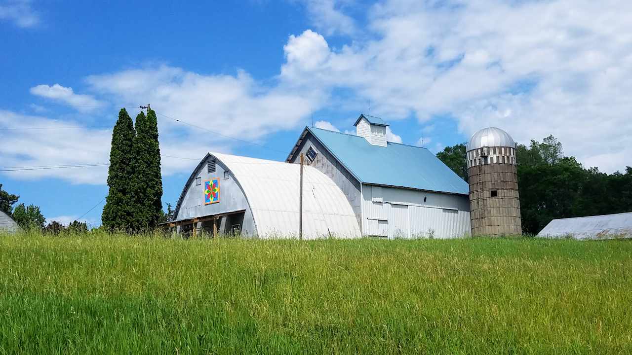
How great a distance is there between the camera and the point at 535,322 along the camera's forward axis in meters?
9.02

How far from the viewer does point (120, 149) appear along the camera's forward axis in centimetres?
3453

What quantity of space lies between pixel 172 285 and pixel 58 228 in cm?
1547

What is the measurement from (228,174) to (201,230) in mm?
4009

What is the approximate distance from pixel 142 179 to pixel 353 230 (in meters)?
13.1

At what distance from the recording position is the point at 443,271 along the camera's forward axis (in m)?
13.2

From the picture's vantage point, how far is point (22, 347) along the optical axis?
7320mm

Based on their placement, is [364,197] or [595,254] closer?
[595,254]

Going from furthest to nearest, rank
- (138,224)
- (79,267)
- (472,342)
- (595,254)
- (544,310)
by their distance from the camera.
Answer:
(138,224), (595,254), (79,267), (544,310), (472,342)

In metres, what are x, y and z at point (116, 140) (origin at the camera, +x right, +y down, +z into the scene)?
(-12.19, -2.28, 34.72)

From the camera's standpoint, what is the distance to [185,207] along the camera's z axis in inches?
1454

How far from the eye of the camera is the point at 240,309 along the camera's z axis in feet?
31.2

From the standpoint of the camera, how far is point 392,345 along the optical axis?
774 centimetres

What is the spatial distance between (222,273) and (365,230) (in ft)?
74.4

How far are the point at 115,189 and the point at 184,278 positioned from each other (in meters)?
24.3

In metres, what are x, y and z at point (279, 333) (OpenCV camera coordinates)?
(-0.51, 2.21, 8.04)

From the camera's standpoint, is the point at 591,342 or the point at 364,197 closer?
the point at 591,342

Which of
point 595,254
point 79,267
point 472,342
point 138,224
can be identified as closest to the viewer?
point 472,342

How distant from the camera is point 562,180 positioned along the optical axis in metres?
52.6

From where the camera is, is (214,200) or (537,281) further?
(214,200)

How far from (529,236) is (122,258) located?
91.7 feet

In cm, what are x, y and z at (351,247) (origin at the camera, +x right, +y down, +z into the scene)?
(126, 246, 1995)

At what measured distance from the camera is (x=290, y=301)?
32.9 feet
